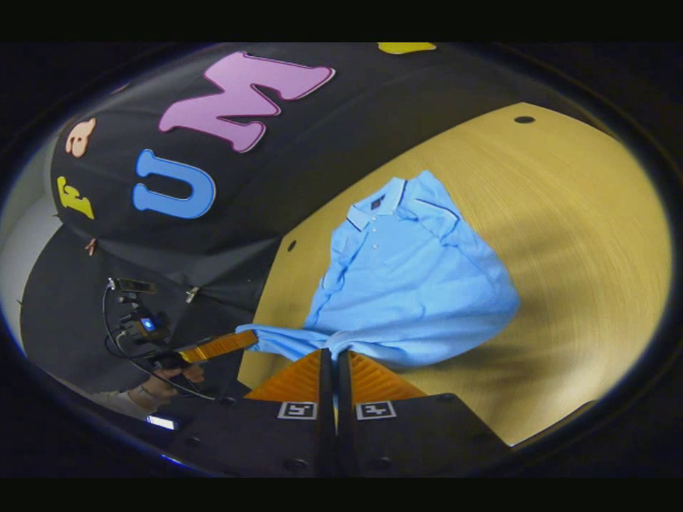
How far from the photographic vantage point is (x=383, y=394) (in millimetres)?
76

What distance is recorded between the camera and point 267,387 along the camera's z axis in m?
0.08

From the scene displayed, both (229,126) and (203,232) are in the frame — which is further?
(203,232)

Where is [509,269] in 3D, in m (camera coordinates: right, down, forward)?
(0.191, 0.012, 0.182)

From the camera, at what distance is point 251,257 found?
82.0 cm

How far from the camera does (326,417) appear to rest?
2.32 inches

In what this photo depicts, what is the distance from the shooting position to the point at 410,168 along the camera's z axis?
44.0 centimetres

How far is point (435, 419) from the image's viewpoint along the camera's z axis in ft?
0.15

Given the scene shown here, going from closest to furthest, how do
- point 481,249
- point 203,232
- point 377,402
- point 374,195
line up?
point 377,402 < point 481,249 < point 374,195 < point 203,232

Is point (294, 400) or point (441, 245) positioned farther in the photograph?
point (441, 245)

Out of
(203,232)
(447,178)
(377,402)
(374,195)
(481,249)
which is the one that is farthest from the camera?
(203,232)

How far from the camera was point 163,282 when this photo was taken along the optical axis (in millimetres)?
720

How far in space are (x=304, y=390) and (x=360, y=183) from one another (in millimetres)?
605

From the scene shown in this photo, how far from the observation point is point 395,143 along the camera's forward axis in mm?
467

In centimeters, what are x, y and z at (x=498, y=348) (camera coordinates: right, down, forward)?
(16.4, 10.0, 15.0)

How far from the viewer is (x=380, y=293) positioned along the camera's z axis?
0.32 m

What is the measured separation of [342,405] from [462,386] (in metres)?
0.17

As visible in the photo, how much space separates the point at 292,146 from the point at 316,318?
460 millimetres

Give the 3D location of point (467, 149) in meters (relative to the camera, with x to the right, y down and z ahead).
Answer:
(0.259, -0.255, 0.319)

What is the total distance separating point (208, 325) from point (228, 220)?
0.74m

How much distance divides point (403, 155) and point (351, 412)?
59.1cm

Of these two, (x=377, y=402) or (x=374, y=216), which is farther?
(x=374, y=216)

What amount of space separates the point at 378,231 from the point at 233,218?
0.52 metres
